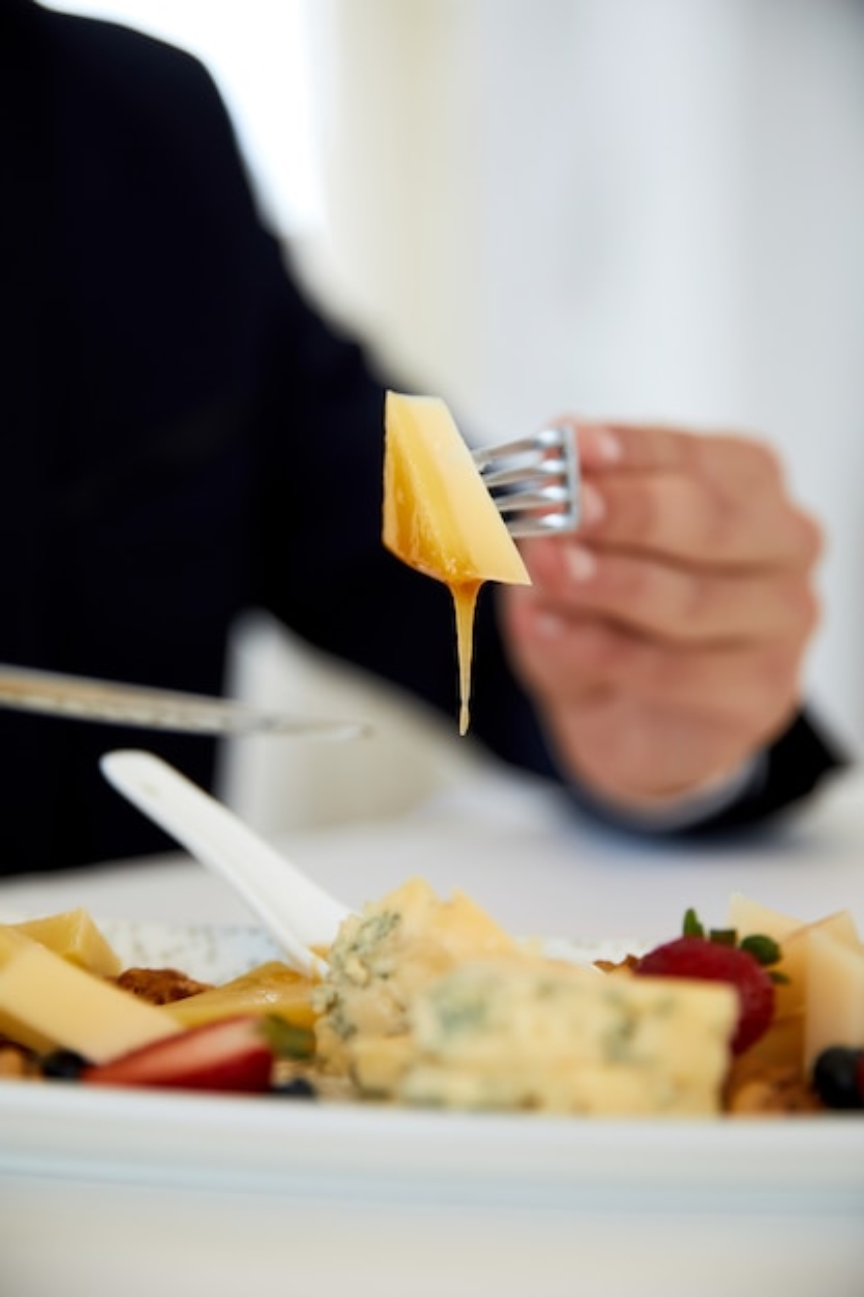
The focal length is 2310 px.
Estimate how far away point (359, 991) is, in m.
0.439
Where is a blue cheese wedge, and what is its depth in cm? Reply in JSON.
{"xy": [556, 1041], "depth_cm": 36.8}
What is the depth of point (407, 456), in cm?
45.8
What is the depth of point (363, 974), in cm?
44.3
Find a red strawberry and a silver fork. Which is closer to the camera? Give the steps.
Red strawberry: at (195, 1059), depth ≈ 38.8 cm
Silver fork: at (533, 481), depth ≈ 56.2 cm
Compare the depths: 38.8 < 56.2
Answer: red strawberry
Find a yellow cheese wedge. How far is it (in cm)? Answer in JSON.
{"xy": [442, 512], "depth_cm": 45.5}
